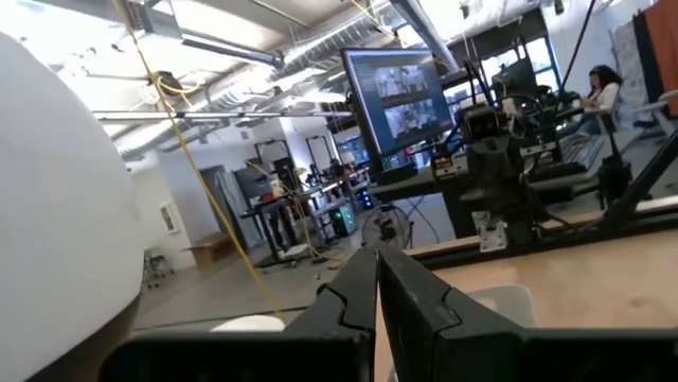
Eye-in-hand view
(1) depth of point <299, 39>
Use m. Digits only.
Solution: 4.443
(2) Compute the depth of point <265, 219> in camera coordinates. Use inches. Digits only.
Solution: 199.6
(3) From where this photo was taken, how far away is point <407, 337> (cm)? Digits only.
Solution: 7.8
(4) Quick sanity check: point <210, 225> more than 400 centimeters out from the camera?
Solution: yes
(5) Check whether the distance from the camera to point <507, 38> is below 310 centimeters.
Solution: no
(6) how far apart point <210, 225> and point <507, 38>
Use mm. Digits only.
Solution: 5886
